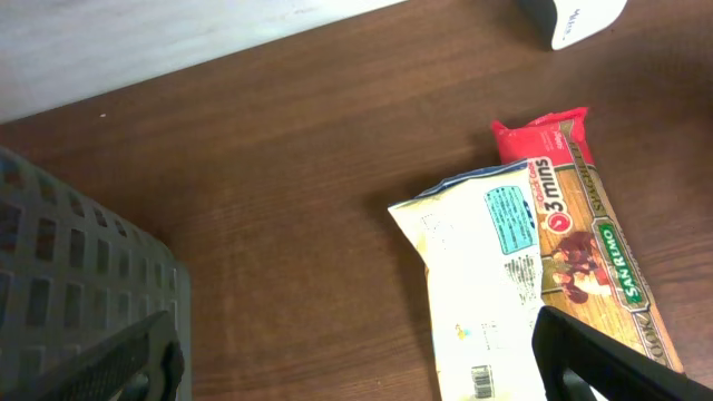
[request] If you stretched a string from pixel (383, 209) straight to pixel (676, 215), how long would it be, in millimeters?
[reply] 278
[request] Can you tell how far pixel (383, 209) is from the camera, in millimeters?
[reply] 384
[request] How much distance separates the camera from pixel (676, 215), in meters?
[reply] 0.338
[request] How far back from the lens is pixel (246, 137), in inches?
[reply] 17.4
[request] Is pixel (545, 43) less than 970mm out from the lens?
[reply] Yes
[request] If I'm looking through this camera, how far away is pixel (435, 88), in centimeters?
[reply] 42.7
